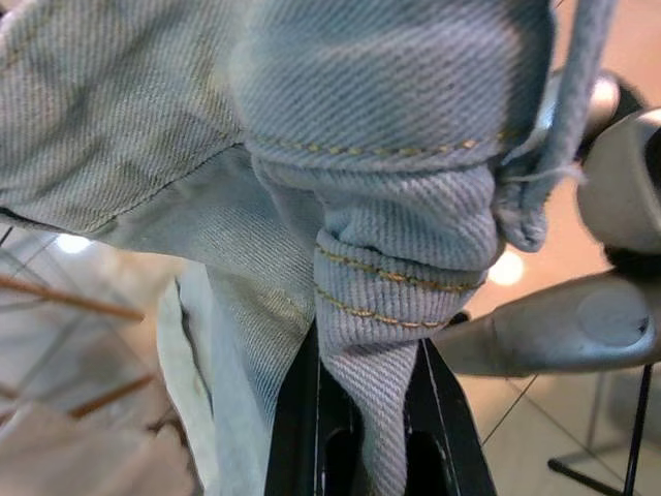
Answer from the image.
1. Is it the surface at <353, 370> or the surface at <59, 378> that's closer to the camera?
Closer: the surface at <353, 370>
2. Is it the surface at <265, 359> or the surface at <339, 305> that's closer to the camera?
Closer: the surface at <339, 305>
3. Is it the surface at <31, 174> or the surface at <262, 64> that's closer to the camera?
Closer: the surface at <262, 64>
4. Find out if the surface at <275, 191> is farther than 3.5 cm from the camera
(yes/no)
yes
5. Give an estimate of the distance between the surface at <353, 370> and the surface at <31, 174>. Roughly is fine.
Roughly 8 cm.
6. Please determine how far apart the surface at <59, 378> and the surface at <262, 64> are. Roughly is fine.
100 cm or so.
